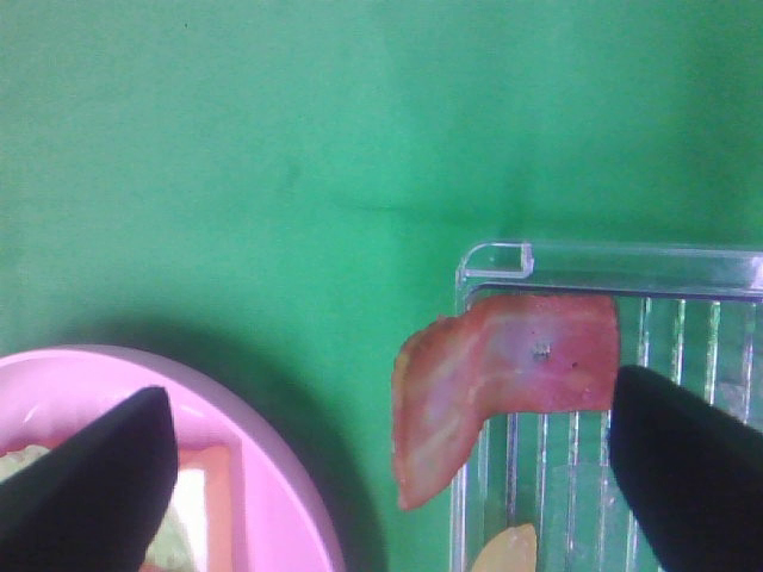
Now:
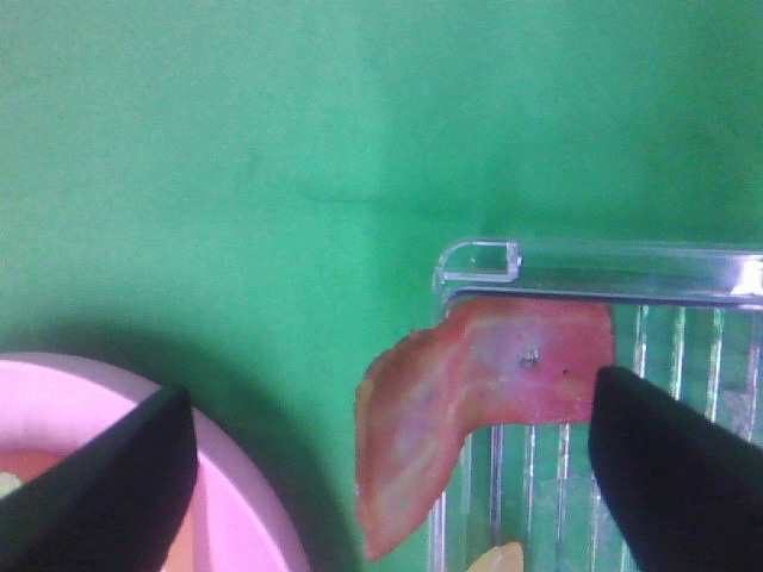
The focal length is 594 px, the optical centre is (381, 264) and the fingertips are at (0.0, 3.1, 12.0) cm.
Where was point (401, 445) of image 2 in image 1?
[430, 414]
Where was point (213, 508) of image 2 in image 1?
[250, 490]
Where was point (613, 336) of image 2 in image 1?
[618, 332]
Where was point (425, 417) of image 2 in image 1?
[450, 394]
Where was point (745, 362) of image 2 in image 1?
[740, 357]
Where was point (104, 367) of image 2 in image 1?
[152, 357]
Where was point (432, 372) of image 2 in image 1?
[456, 355]
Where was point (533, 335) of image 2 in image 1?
[545, 331]
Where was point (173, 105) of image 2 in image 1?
[220, 122]
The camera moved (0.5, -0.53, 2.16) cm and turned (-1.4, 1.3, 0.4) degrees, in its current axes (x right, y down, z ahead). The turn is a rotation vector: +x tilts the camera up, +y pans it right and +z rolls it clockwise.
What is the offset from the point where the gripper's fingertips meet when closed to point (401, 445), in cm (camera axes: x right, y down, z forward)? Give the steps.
In image 1: (430, 414)
Lens distortion: small
Without the rotation = (430, 414) rotated by (1.4, -1.3, -0.4) degrees = (417, 398)
Disparity in y = 398 - 445 = -47 px
Pixels from centre = 398 - 264 = 134 px
Depth = (focal length × move down - pixels from centre × move ahead) / disparity = (594 × (-0.53) - 134 × 2.16) / (-47) = (-314.82 - 289.44) / (-47) = -604.26 / (-47) = 12.9 cm
Right of the camera = (x - centre x) × depth / focal length = (401 - 381) × 12.9 / 594 = 0.4 cm
Down from the camera = (y - centre y) × depth / focal length = (445 - 264) × 12.9 / 594 = 3.9 cm
Offset = (right, down, depth) - fingertips = (0.4, 3.9, 12.9) - (0.0, 3.1, 12.0) = (0.4, 0.8, 0.9) cm
Between the fingers? maybe
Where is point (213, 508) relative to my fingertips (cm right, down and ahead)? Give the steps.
In image 1: (250, 490)
Lens distortion: small
Without the rotation = (250, 490) rotated by (1.4, -1.3, -0.4) degrees = (239, 476)
Disparity in y = 476 - 508 = -32 px
Pixels from centre = 476 - 264 = 212 px
Depth = (focal length × move down - pixels from centre × move ahead) / disparity = (594 × (-0.53) - 212 × 2.16) / (-32) = (-314.82 - 457.92) / (-32) = -772.74 / (-32) = 24.1 cm
Right of the camera ≈ -6.7 cm
Down from the camera ≈ 9.8 cm
Offset = (right, down, depth) - fingertips = (-6.7, 9.8, 24.1) - (0.0, 3.1, 12.0) = (-6.7, 6.7, 12.1) cm
Between the fingers? no
